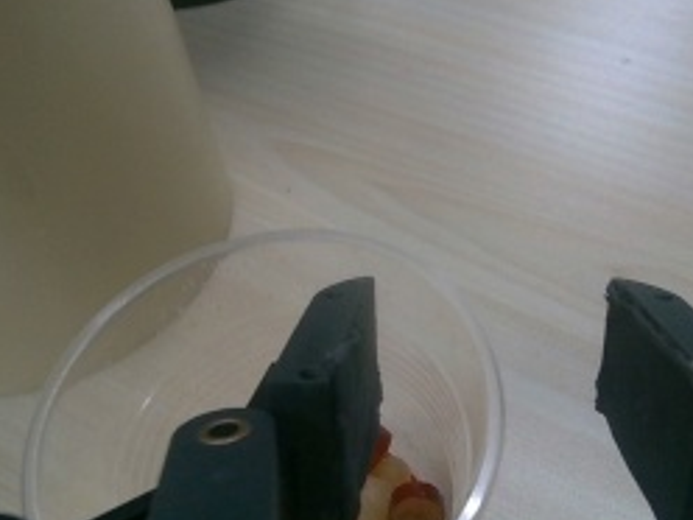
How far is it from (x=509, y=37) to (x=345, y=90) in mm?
85

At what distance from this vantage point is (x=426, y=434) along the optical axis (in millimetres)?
186

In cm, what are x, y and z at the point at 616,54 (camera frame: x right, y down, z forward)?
(12.6, -9.6, 27.1)

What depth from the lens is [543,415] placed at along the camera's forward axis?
0.601 feet

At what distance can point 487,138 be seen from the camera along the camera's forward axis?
251mm

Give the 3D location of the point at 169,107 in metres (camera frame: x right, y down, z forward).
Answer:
(-0.052, -0.045, 0.191)

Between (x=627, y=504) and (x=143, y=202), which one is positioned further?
(x=143, y=202)

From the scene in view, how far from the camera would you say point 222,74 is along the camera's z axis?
11.56 inches

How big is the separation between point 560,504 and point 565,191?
0.391ft

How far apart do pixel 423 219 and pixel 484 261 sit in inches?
1.17

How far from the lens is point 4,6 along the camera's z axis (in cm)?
13.5

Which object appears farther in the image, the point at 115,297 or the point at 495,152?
the point at 495,152

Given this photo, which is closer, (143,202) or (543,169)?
(143,202)

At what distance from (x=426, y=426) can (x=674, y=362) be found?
0.408 ft

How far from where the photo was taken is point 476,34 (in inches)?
11.40

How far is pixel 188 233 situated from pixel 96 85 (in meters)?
0.064

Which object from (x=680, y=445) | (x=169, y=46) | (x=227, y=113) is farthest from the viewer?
(x=227, y=113)

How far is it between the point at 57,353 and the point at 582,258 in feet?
0.584

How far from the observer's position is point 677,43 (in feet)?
0.888

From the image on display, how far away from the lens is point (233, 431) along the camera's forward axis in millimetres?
70

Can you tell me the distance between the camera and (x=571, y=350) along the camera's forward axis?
19.4 cm

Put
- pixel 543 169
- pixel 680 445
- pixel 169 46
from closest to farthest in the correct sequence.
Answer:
pixel 680 445 < pixel 169 46 < pixel 543 169

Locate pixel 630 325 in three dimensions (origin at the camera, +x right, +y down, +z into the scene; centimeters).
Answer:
(4.2, 1.0, 8.4)
